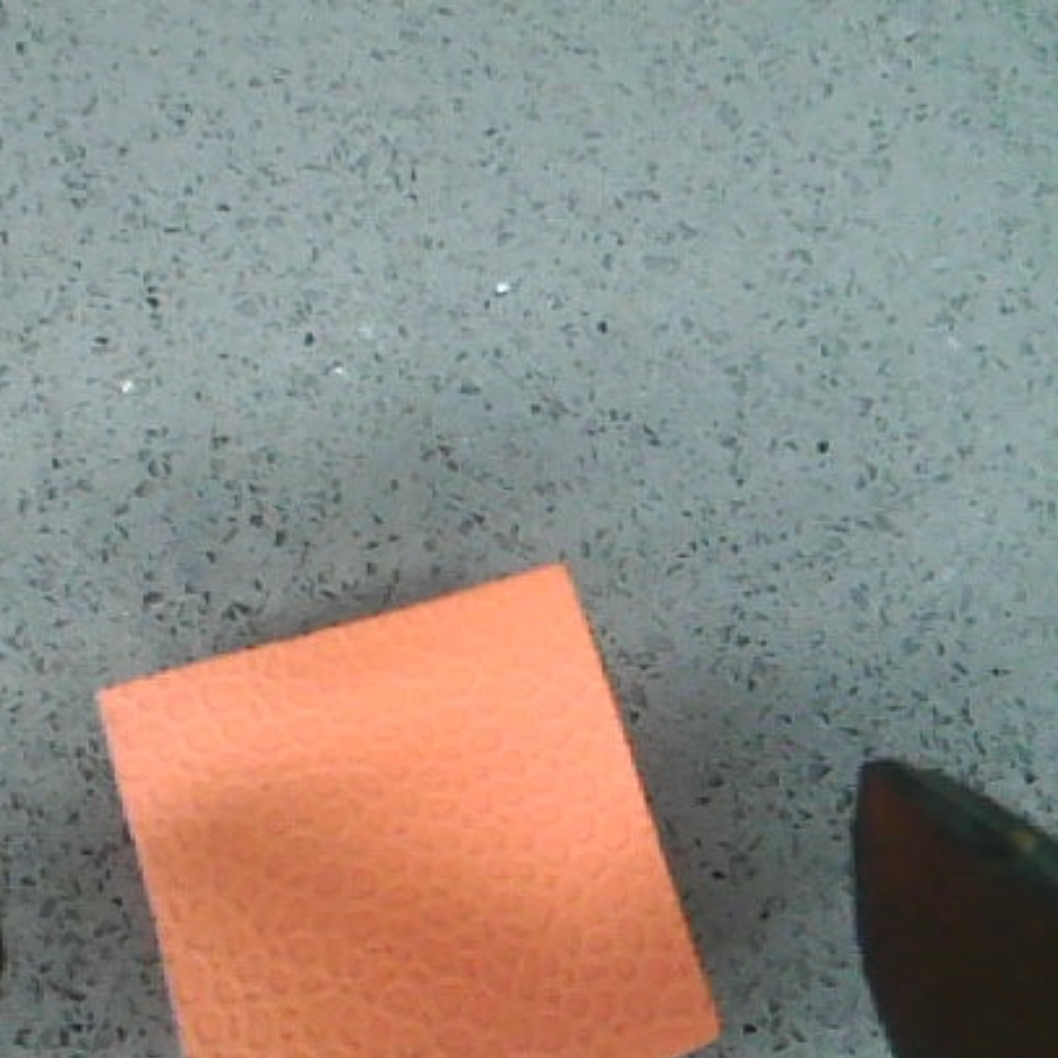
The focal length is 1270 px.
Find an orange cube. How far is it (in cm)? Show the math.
Position in the image: (428, 939)
Endpoints: (162, 953), (642, 794)
Apparent size = √((642 − 162)² + (953 − 794)²) = 506 px
Physical size ≈ 5.7 cm
Distance from the camera = focal length × physical size ÷ apparent size = 1270 × 5.7 ÷ 506 = 14.3 cm
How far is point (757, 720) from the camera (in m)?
0.218
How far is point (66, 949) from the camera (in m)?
0.199
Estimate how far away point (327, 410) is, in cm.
23.0
